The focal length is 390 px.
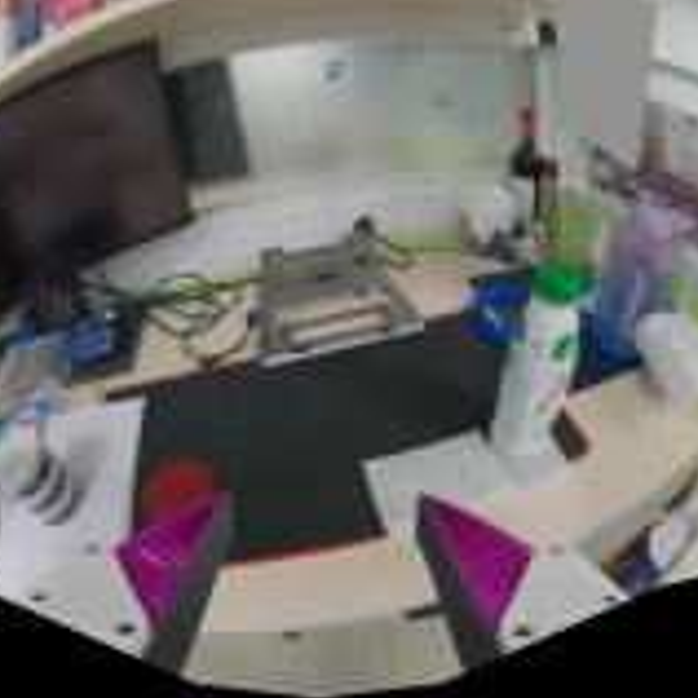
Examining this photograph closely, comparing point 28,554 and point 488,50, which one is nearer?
point 28,554

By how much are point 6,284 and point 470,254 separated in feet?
2.696

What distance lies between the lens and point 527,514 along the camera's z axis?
314 mm

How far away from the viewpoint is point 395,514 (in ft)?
1.097

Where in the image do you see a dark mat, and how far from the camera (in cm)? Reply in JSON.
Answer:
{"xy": [289, 430], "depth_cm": 42.7}

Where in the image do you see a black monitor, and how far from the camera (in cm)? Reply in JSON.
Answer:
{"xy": [37, 183], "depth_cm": 37.6}

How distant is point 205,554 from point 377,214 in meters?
0.654

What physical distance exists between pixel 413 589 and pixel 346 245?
511 mm

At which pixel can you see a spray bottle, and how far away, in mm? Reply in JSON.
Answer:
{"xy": [541, 351], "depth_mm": 271}

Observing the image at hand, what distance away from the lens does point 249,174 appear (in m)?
0.594

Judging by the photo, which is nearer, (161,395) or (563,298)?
(563,298)

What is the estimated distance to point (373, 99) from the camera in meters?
0.558

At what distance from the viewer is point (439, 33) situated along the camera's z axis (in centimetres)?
48.9

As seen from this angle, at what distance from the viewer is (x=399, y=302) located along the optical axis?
57.8 cm

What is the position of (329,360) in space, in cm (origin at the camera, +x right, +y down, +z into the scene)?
(-2.6, 1.5, 51.3)

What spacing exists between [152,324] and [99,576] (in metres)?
0.644

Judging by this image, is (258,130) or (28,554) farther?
(258,130)

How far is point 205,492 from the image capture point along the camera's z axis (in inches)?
14.24

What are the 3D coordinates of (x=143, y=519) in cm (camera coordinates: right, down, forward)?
(-21.5, 18.3, 33.9)

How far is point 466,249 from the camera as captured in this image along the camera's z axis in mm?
728
